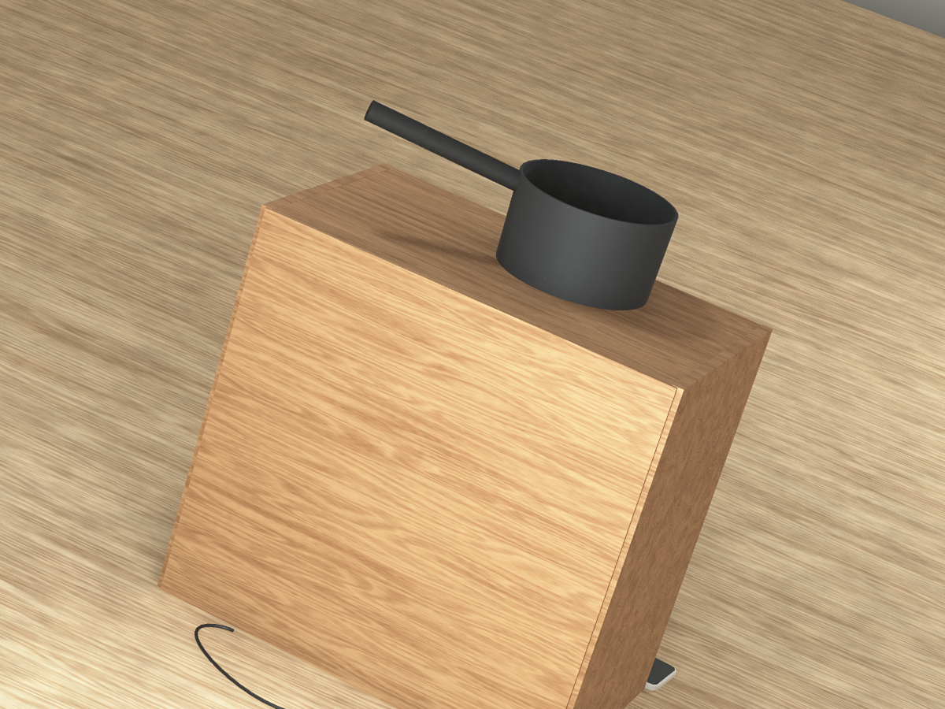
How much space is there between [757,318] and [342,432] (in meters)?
1.702

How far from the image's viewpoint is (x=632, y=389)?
2413 mm

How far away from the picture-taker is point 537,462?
2.472 m

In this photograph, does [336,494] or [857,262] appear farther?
[857,262]

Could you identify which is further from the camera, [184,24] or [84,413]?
[184,24]

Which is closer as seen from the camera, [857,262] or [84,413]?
[84,413]

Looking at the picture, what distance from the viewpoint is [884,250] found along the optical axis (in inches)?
187.03

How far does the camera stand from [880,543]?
339.5 centimetres

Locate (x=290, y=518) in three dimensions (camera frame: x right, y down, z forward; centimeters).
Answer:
(-18.7, 16.9, 260.1)

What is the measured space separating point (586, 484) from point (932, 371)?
1819mm

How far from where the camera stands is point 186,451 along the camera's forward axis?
9.930ft

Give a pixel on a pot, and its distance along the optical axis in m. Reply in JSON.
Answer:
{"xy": [561, 231], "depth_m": 2.518}

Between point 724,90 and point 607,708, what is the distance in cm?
309.5

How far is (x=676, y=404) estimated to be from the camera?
240.2 centimetres

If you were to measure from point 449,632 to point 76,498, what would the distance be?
51.5 cm

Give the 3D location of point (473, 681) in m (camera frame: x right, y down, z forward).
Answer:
(0.001, 0.330, 2.554)

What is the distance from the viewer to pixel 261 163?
4139 mm

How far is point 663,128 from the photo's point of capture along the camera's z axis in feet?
16.767
